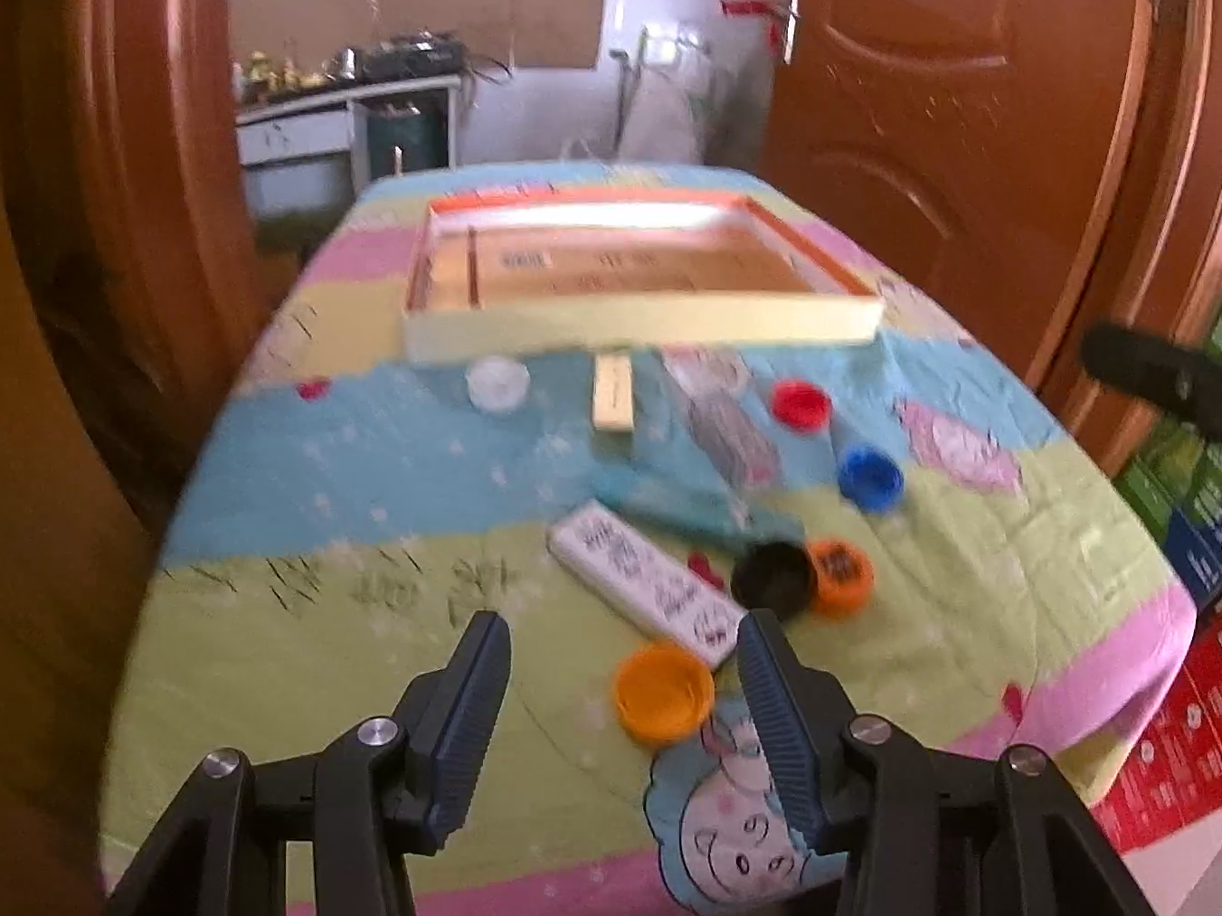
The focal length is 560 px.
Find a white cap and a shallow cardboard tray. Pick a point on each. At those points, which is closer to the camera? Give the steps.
White cap: pixel (497, 384), depth ≈ 26.1 cm
Shallow cardboard tray: pixel (639, 321), depth ≈ 29.7 cm
Depths: 26.1 < 29.7
Closer to the camera: white cap
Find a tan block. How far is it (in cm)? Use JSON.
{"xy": [611, 398], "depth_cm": 24.9}
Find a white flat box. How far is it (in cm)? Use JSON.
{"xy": [647, 582], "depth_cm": 18.5}
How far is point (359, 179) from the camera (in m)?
1.47
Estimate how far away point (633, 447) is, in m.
0.25
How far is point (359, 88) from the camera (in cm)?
119.9
